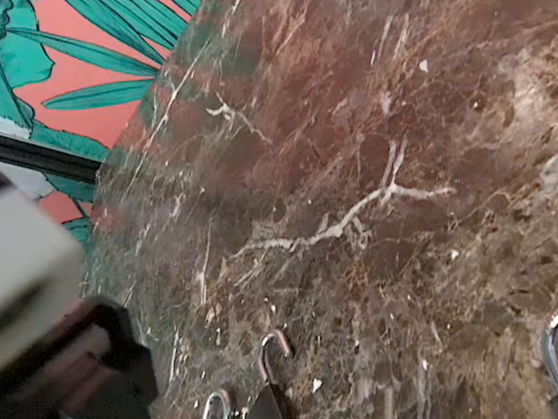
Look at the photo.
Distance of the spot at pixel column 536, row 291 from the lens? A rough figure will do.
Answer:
I'd estimate 18 centimeters.
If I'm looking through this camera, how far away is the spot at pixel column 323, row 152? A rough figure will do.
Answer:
Roughly 34 centimeters.
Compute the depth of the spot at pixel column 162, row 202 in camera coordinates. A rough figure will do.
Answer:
It's roughly 63 centimeters from the lens.
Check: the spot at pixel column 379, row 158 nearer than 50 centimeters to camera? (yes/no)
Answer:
Yes
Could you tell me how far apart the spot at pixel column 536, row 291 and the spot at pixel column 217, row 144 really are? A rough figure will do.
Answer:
37 centimeters or so.
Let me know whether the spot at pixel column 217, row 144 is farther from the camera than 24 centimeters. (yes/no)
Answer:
Yes
